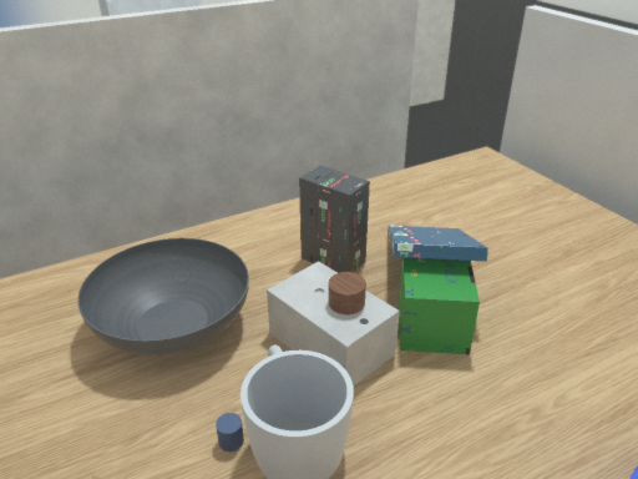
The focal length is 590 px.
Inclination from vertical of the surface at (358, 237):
0°
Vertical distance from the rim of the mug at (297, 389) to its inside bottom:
2.6 inches
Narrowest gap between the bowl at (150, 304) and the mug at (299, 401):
2.3 inches
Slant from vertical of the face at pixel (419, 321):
0°
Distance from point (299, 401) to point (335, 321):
3.0 inches
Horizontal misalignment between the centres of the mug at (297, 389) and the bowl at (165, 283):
8.1 inches
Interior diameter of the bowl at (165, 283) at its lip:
6.4 inches
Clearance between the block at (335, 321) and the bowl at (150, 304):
0.8 inches
